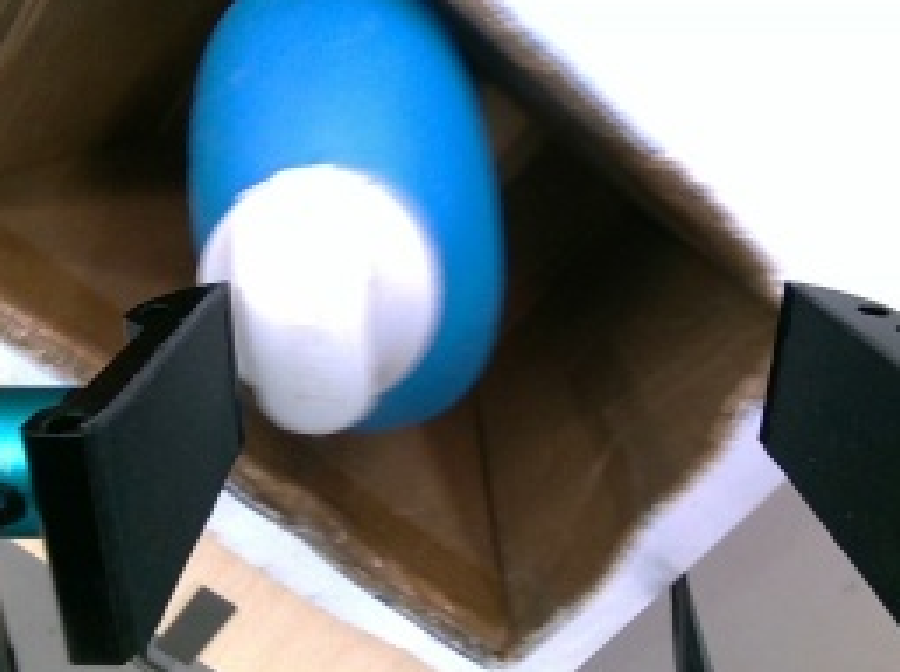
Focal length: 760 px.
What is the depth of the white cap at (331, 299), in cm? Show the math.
True size ≈ 3.3 cm
Opposite edges: (277, 173), (377, 405)
Size in the image = sqrt((377 - 277)^2 + (405 - 173)^2) = 253 px
Distance = focal length * true size / size in the image = 760 * 3.3 / 253 = 9.9 cm
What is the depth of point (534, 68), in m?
0.121
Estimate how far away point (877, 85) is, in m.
0.279
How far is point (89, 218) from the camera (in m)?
0.182
